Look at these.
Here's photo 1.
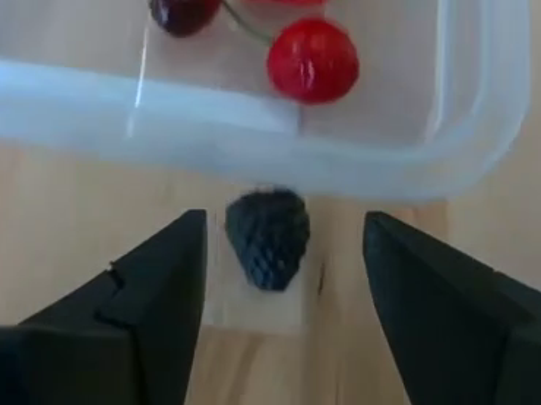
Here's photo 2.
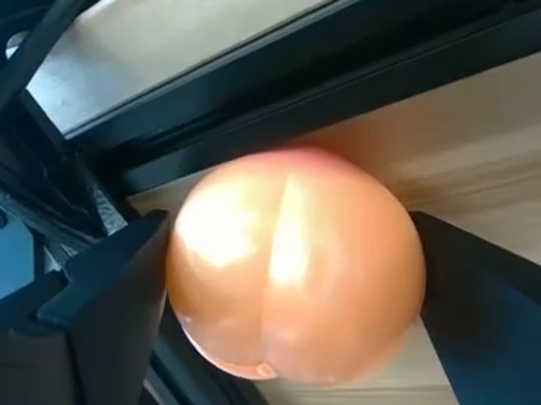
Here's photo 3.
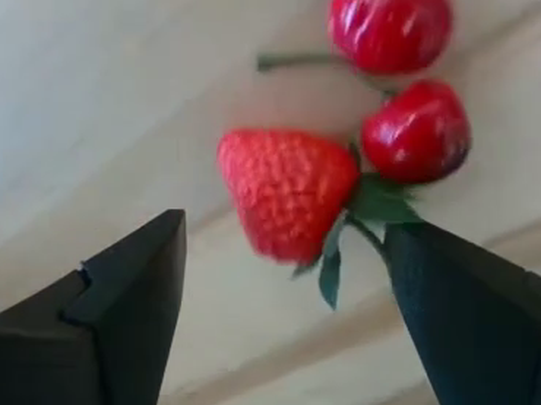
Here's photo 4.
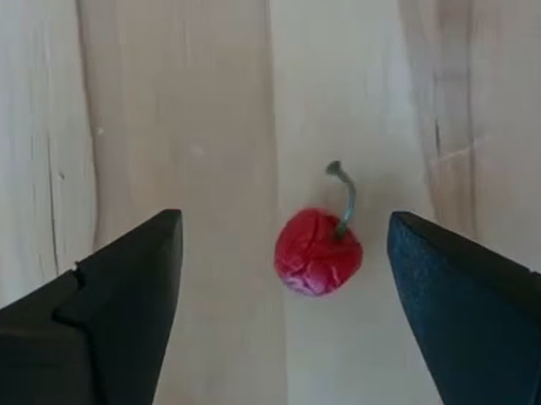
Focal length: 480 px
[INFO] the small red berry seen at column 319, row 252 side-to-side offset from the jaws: right 11mm
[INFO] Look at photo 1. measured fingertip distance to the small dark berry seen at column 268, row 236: 14mm
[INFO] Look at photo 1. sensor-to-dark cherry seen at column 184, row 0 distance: 145mm
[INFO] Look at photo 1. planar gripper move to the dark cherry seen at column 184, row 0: left 28mm and up 48mm
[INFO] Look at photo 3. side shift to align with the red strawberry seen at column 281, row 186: left 2mm
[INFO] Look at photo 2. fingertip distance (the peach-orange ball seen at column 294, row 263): 24mm
